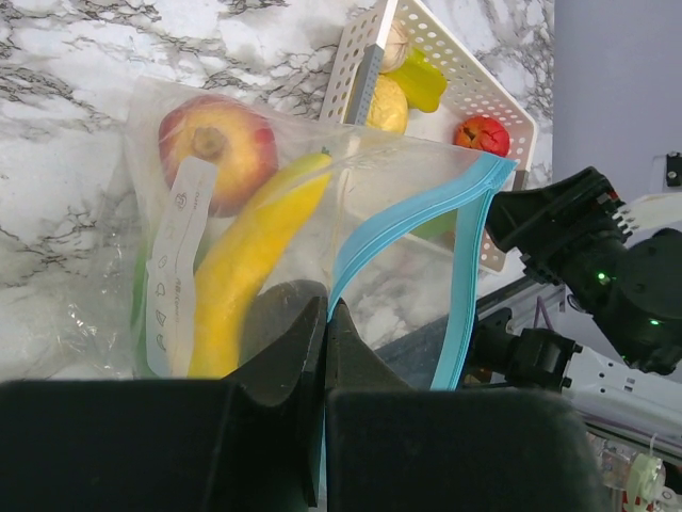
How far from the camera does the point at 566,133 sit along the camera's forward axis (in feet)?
2.50

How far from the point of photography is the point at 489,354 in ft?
2.02

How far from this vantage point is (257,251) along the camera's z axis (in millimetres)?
226

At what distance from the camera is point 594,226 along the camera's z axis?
342 millimetres

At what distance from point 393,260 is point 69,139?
1.165ft

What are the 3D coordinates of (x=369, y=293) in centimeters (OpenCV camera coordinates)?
(3.0, 3.9, 49.9)

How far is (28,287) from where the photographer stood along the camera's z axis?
11.18 inches

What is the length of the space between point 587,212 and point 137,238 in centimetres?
37.0

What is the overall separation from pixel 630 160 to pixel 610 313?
1.700 ft

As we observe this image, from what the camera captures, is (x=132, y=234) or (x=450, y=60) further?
(x=450, y=60)

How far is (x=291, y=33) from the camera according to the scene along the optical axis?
1.282 feet

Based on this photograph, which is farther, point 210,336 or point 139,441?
point 210,336

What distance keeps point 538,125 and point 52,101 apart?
704 millimetres

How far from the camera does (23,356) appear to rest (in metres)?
0.29

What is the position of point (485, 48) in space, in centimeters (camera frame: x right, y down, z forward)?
(20.2, -30.4, 59.2)

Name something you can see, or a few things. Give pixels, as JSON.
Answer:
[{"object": "zip-top bag", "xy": [405, 213]}]

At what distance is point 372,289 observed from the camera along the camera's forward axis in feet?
1.64

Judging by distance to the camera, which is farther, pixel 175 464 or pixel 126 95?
pixel 126 95
